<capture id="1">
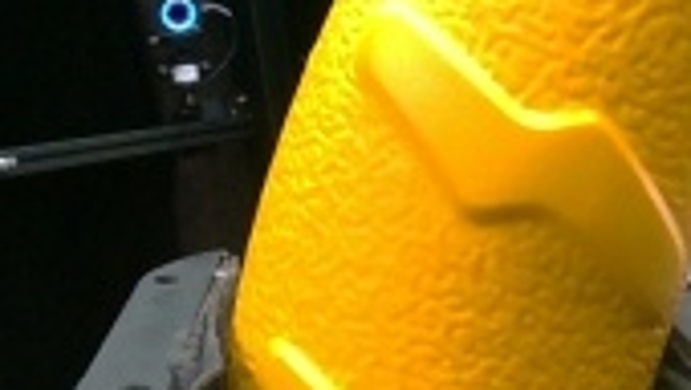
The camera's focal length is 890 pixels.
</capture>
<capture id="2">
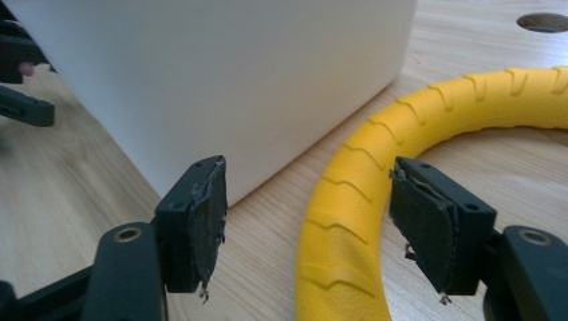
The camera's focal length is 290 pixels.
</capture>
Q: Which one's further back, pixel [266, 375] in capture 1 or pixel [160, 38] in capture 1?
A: Pixel [160, 38] in capture 1 is the farther one.
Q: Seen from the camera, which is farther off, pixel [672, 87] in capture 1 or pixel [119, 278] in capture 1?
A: Pixel [119, 278] in capture 1.
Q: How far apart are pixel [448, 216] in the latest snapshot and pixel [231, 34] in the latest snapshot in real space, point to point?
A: Close to 11 cm.
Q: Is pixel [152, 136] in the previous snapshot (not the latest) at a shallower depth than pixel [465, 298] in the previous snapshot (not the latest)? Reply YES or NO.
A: NO
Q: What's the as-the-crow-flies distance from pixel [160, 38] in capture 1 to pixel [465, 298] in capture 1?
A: Roughly 147 cm in a straight line.
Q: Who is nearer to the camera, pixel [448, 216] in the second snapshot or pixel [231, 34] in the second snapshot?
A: Pixel [448, 216] in the second snapshot is closer.
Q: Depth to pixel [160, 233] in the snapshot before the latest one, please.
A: Roughly 153 cm from the viewpoint.
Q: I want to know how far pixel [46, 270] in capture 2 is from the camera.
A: I'd estimate 19 cm.
